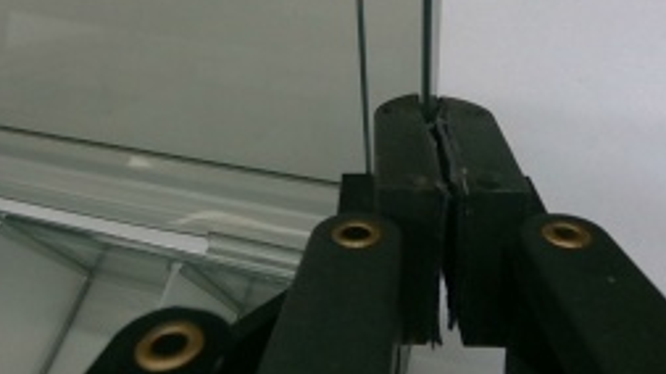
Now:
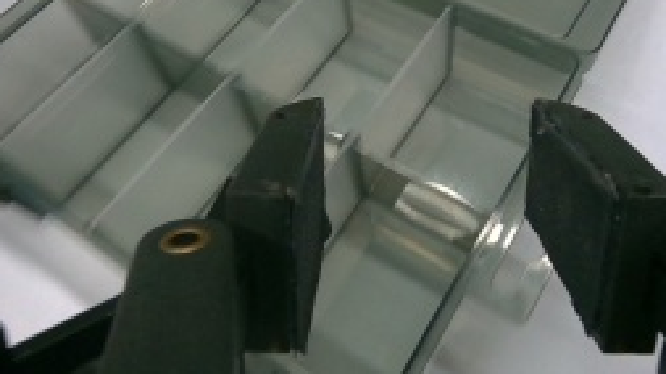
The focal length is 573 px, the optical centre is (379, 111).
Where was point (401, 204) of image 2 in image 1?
out of view
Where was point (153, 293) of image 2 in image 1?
on the gripper
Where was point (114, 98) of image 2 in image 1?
out of view
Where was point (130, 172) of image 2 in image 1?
out of view
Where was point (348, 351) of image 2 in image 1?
out of view
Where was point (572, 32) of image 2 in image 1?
hidden
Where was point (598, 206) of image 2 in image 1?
on the gripper
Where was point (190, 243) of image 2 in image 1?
on the gripper
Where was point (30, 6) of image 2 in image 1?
out of view
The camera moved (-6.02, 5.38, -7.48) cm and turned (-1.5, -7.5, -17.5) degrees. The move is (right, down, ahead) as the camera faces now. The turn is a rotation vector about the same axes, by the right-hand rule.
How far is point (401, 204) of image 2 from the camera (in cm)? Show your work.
In image 1: out of view, so can't triangulate
Depth by eye ≈ 19.4 cm
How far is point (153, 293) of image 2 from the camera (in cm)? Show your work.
In image 1: it moves with the camera, so can't triangulate
Depth by eye ≈ 6.1 cm
